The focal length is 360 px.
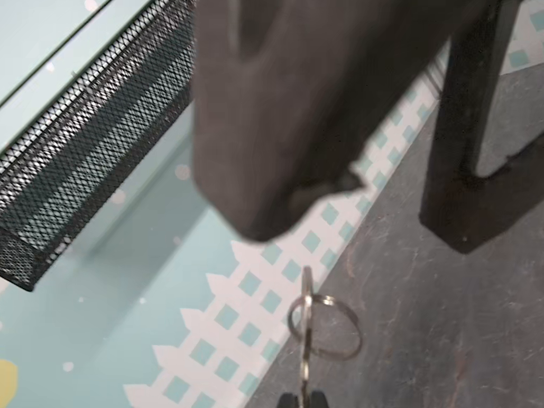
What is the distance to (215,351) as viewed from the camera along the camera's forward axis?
569 millimetres

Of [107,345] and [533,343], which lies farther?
[107,345]

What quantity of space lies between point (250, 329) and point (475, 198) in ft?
1.823

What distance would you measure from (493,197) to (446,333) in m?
0.347

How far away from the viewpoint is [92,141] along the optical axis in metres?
0.409

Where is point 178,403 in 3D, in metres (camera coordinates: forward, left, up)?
(0.547, 0.139, -0.284)

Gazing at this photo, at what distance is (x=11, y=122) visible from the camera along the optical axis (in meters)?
0.461

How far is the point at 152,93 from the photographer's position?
0.444 metres

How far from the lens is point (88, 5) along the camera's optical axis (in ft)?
1.648

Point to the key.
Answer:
[305, 344]

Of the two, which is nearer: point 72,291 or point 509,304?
point 509,304

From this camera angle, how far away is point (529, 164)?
6.9 centimetres

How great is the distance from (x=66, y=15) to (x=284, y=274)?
0.469 metres

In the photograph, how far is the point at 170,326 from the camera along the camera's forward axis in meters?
0.543

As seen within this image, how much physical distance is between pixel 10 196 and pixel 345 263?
1.446 ft

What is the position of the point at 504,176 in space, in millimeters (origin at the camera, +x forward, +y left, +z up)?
(73, -50, 6)

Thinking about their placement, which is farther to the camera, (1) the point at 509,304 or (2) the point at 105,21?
(2) the point at 105,21

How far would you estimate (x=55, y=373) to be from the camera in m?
0.488
